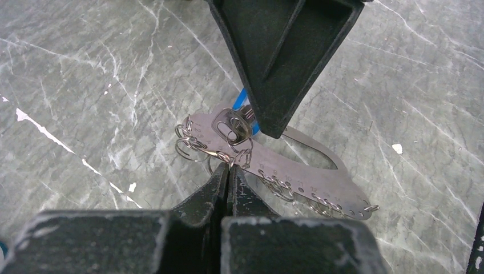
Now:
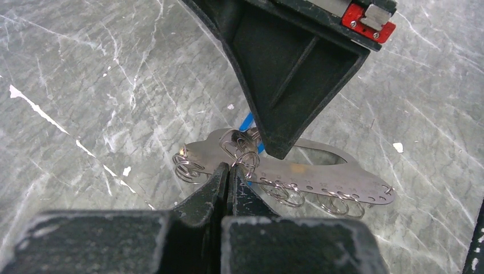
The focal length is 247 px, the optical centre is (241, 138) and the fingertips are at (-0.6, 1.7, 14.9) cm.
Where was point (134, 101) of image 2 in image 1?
[135, 117]
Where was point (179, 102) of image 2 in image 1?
[179, 115]
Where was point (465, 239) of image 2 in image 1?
[468, 238]
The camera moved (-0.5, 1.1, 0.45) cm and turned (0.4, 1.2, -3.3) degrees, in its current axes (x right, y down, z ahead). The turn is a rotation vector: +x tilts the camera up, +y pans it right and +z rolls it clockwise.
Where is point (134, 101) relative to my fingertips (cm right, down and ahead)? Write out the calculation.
Match in image 1: (135, 117)
Lens distortion: small
With the camera's turn undone = (135, 117) rotated by (-0.4, -1.2, 3.3) degrees = (130, 112)
Parallax in y = 112 - 101 = 11 px
Pixels from centre = 112 - 138 = -26 px
Depth = (focal length · move down - pixels from centre · move ahead) / parallax = (247 · 1.1 - (-26) · 0.45) / 11 = (271.7 - (-11.7)) / 11 = 283.4 / 11 = 25.8 cm
Right of the camera = (x - centre x) · depth / focal length = (134 - 241) · 25.8 / 247 = -11.2 cm
Down from the camera = (y - centre y) · depth / focal length = (101 - 138) · 25.8 / 247 = -3.9 cm
Offset = (right, down, depth) - fingertips = (-11.2, -3.9, 25.8) - (-0.6, 1.7, 14.9) = (-10.6, -5.6, 10.9) cm
Between the fingers? no
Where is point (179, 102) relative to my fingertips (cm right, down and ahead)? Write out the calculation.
Match in image 1: (179, 115)
Lens distortion: small
With the camera's turn undone = (179, 115) rotated by (-0.4, -1.2, 3.3) degrees = (175, 113)
Parallax in y = 113 - 102 = 11 px
Pixels from centre = 113 - 138 = -25 px
Depth = (focal length · move down - pixels from centre · move ahead) / parallax = (247 · 1.1 - (-25) · 0.45) / 11 = (271.7 - (-11.25)) / 11 = 282.95 / 11 = 25.7 cm
Right of the camera = (x - centre x) · depth / focal length = (179 - 241) · 25.7 / 247 = -6.5 cm
Down from the camera = (y - centre y) · depth / focal length = (102 - 138) · 25.7 / 247 = -3.7 cm
Offset = (right, down, depth) - fingertips = (-6.5, -3.7, 25.7) - (-0.6, 1.7, 14.9) = (-5.9, -5.4, 10.8) cm
Between the fingers? no
